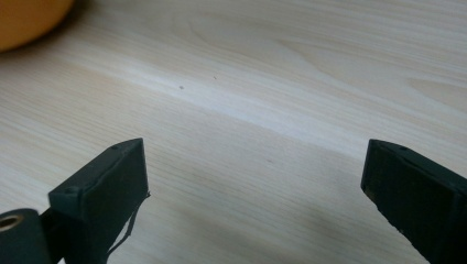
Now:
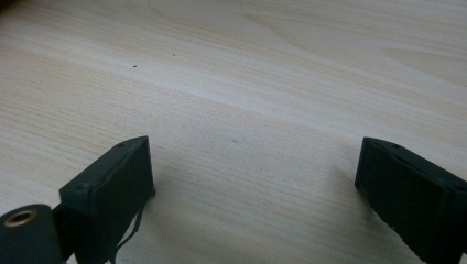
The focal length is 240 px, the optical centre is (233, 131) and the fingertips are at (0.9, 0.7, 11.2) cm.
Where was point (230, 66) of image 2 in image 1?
[265, 91]
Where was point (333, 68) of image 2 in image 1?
[358, 97]
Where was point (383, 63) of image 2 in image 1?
[405, 93]
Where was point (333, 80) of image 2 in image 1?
[358, 108]
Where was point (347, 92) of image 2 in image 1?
[370, 120]
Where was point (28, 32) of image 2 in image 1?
[90, 52]
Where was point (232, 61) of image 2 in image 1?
[267, 85]
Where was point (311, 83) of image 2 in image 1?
[337, 110]
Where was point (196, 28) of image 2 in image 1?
[235, 52]
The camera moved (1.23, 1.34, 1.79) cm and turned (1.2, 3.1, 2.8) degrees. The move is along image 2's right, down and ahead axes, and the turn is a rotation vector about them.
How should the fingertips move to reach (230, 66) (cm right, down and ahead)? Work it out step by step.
Match in image 1: (265, 91)
Lens distortion: small
Without the rotation = (265, 91) rotated by (-1.2, -3.1, -2.8) degrees = (250, 95)
Parallax in y = 95 − 66 = 29 px
Pixels from centre = 95 − 131 = -36 px
Depth = (focal length × move down − pixels from centre × move ahead) / parallax = (240 × 1.34 − (-36) × 1.79) / 29 = (321.6 − (-64.44)) / 29 = 386.04 / 29 = 13.3 cm
Right of the camera = (x − centre x) × depth / focal length = (230 − 233) × 13.3 / 240 = -0.2 cm
Down from the camera = (y − centre y) × depth / focal length = (66 − 131) × 13.3 / 240 = -3.6 cm
From the fingertips = (right, down, depth) − fingertips = (-0.2, -3.6, 13.3) − (0.9, 0.7, 11.2) = (-1.1, -4.3, 2.1) cm
If I closed now, would that point be between the fingertips? no
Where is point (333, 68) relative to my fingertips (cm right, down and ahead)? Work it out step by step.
Match in image 1: (358, 97)
Lens distortion: small
Without the rotation = (358, 97) rotated by (-1.2, -3.1, -2.8) degrees = (340, 97)
Parallax in y = 97 − 68 = 29 px
Pixels from centre = 97 − 131 = -34 px
Depth = (focal length × move down − pixels from centre × move ahead) / parallax = (240 × 1.34 − (-34) × 1.79) / 29 = (321.6 − (-60.86)) / 29 = 382.46 / 29 = 13.2 cm
Right of the camera = (x − centre x) × depth / focal length = (333 − 233) × 13.2 / 240 = 5.5 cm
Down from the camera = (y − centre y) × depth / focal length = (68 − 131) × 13.2 / 240 = -3.5 cm
From the fingertips = (right, down, depth) − fingertips = (5.5, -3.5, 13.2) − (0.9, 0.7, 11.2) = (4.6, -4.2, 2.0) cm
If I closed now, would that point be between the fingertips? no
